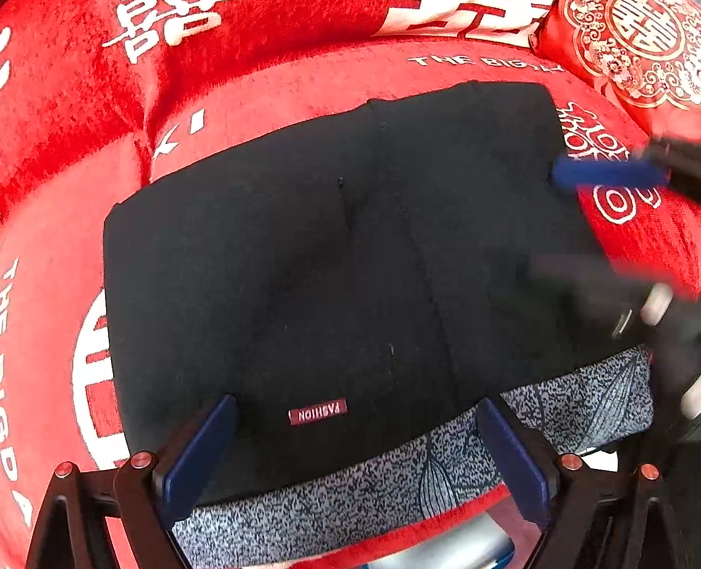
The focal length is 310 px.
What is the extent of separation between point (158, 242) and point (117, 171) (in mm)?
254

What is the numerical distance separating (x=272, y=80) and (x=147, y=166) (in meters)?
0.18

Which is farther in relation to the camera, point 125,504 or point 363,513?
point 363,513

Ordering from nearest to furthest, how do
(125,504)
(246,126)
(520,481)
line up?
(125,504) < (520,481) < (246,126)

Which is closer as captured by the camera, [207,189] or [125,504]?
[125,504]

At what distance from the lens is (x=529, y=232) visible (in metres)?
0.12

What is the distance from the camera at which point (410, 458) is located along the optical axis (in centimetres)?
9.9

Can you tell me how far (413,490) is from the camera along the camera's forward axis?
94mm

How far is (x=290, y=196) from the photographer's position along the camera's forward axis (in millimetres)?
127

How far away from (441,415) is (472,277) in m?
0.06

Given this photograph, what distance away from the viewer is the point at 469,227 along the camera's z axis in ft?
0.41

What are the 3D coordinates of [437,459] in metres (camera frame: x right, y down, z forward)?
(0.032, 0.064, 0.098)

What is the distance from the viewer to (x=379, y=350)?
0.370 ft

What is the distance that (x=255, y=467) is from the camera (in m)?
0.10

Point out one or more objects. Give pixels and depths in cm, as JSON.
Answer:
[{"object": "black pants", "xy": [329, 277], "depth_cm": 12.3}, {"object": "grey patterned waistband", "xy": [354, 494], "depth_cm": 9.4}, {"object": "red sofa cover", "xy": [263, 95], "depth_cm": 28.3}]

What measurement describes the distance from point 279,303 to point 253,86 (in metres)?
0.31

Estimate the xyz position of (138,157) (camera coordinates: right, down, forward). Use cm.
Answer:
(-25.3, -15.7, 28.7)

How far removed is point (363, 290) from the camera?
12.0cm
